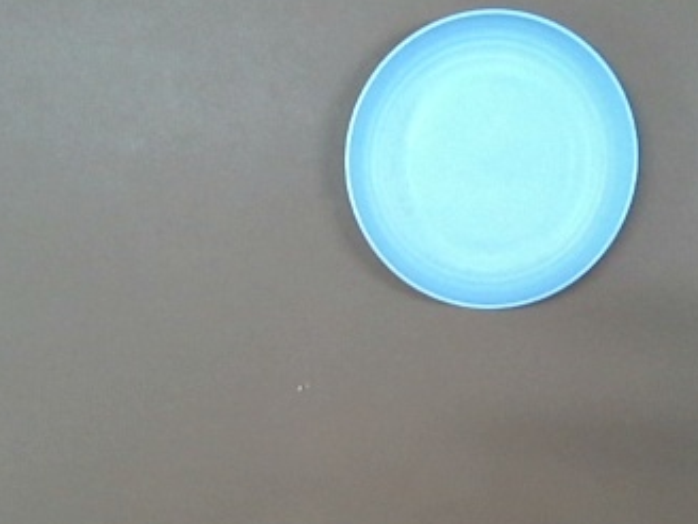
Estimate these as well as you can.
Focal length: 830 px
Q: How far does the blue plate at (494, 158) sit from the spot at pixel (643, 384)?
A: approximately 20.0 centimetres
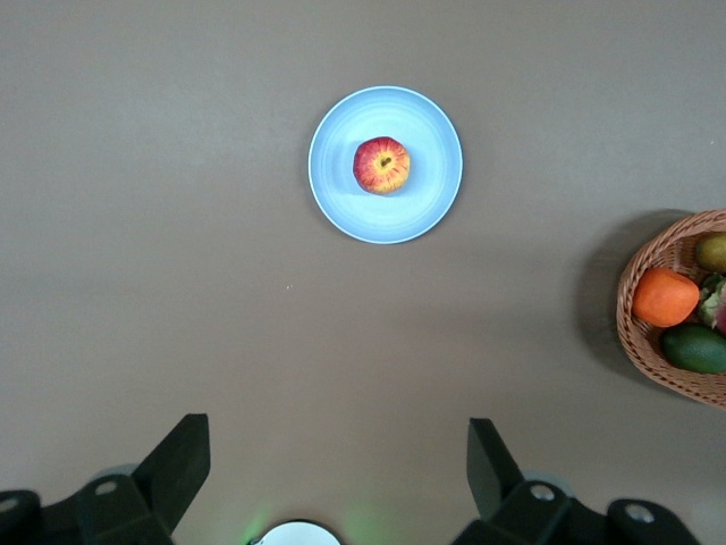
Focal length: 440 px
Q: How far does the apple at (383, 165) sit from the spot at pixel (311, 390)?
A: approximately 34.8 centimetres
